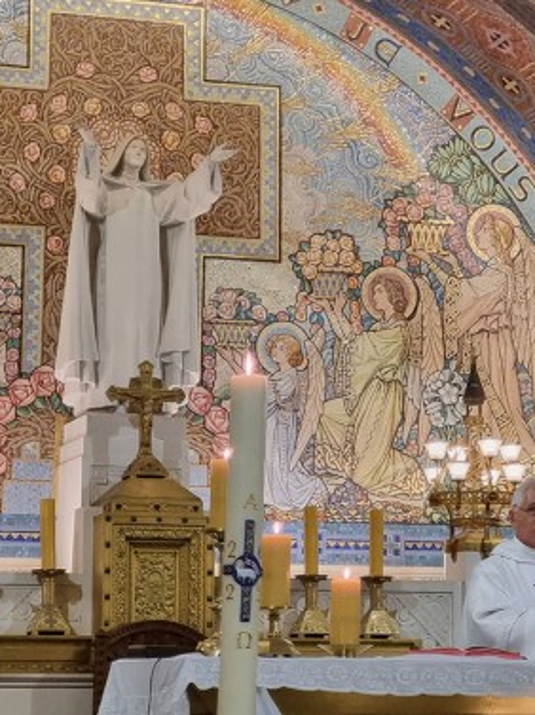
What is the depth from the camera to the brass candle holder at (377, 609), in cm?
1114.1
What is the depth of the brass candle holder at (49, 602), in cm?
1053.5
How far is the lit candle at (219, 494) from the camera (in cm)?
775.4
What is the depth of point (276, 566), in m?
5.17
